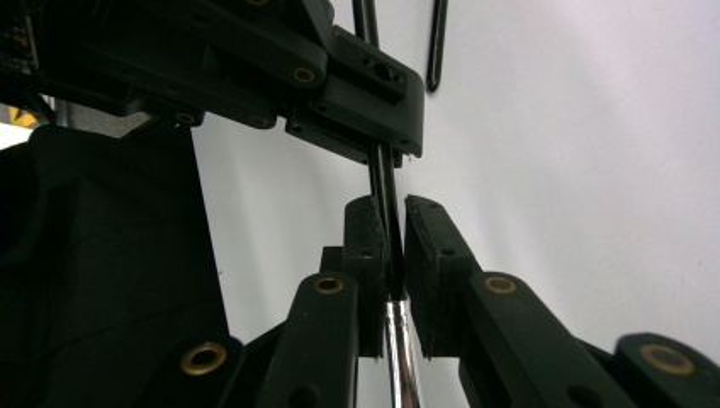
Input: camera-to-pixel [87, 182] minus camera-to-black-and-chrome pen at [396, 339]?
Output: 14.4cm
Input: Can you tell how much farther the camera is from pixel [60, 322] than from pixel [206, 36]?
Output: 13.7cm
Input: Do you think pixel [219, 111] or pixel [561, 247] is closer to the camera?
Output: Pixel [219, 111]
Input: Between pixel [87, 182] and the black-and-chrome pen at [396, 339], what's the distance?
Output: 23.8cm
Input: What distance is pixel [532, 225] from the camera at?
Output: 16.2cm
